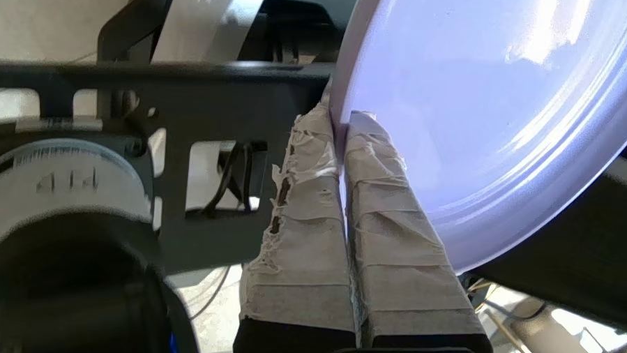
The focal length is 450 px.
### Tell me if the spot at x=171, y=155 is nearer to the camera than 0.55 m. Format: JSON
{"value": true}

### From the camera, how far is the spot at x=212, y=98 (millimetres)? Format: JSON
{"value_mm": 306}

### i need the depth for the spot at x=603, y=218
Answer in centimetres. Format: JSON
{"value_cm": 28.4}

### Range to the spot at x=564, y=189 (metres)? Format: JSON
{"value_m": 0.229}

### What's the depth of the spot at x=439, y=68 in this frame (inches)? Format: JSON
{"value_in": 7.0}

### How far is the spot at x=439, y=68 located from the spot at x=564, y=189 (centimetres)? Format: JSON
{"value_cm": 10.4}

